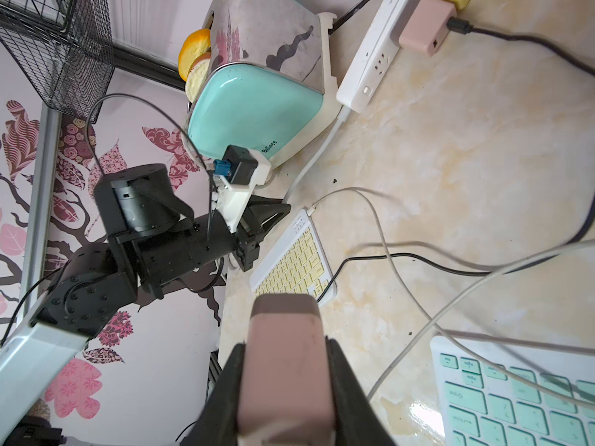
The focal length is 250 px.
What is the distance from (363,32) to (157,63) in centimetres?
54.1

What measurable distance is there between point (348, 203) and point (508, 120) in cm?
18.4

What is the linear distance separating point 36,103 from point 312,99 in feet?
2.082

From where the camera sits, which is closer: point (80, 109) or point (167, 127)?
point (80, 109)

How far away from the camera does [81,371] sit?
1.967 ft

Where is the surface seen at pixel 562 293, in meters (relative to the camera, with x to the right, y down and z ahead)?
(0.183, 0.045, 0.188)

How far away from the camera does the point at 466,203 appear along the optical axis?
0.791 ft

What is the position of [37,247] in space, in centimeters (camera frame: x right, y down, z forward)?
(-57.1, 5.0, 51.1)

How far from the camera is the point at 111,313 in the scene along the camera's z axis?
257mm

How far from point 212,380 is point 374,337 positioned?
63.1 cm

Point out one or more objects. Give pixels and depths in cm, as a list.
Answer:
- pink charger (282, 367): 7.7 cm
- mint keyboard (536, 402): 19.1 cm

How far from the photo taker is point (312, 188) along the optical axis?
43.3 centimetres

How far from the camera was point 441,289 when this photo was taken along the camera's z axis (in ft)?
0.823

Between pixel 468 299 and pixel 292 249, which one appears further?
pixel 292 249

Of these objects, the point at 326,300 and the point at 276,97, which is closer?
the point at 276,97

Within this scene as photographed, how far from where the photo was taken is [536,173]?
20.4 cm

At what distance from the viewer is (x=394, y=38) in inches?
11.77

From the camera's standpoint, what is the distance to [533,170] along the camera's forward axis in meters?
0.206
